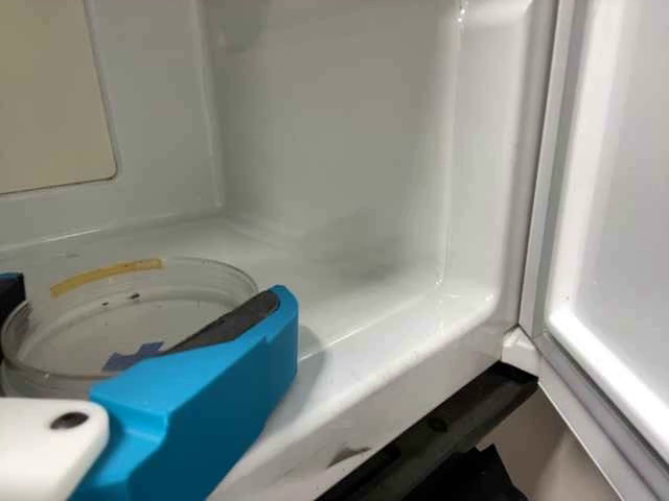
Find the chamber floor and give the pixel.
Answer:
(367, 306)

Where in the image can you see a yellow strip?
(107, 272)

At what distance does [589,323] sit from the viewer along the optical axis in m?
0.19

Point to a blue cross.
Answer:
(134, 358)

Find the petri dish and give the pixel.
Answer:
(172,312)

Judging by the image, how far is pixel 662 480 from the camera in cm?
14.4
